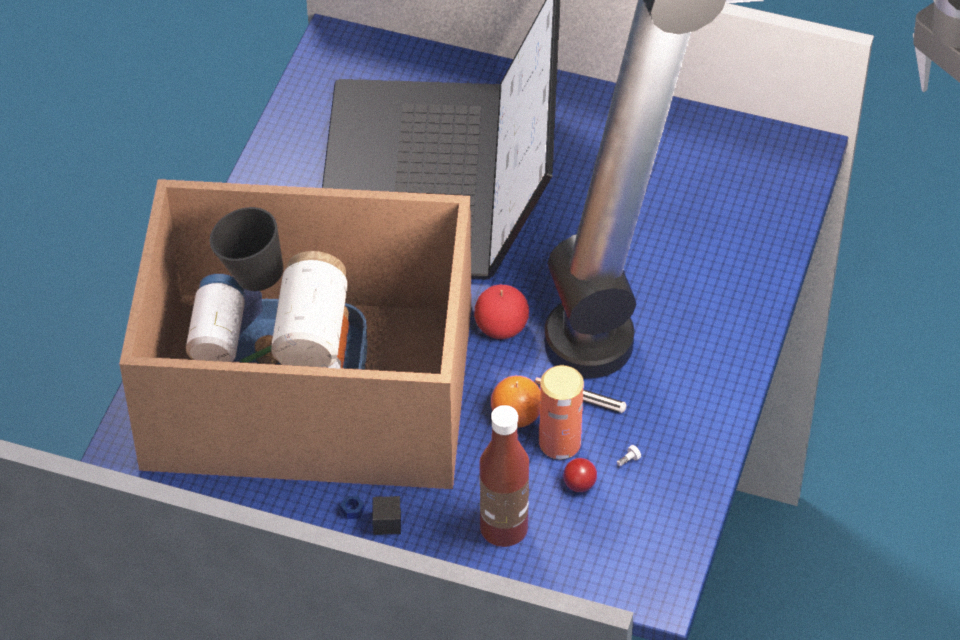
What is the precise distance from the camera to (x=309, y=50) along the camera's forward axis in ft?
12.261

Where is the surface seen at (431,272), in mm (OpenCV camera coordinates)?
(-64, -62, 3368)

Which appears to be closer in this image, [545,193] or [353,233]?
[353,233]

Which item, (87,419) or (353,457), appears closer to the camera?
(353,457)

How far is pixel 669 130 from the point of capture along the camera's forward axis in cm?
363.4

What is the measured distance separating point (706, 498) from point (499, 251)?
0.450 m

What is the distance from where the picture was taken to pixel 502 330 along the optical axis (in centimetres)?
335.9

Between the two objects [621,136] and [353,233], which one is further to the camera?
[353,233]

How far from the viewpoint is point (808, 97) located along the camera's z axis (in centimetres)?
359.3

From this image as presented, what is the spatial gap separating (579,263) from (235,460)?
49.9 cm

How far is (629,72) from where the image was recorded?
2.990m

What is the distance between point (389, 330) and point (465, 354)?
0.376 feet

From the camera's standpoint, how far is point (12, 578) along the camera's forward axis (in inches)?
107.80

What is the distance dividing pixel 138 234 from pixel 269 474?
1.547m

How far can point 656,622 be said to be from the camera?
3.122 metres

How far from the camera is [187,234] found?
3.346 meters

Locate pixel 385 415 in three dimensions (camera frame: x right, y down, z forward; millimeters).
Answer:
(-115, 116, 3137)
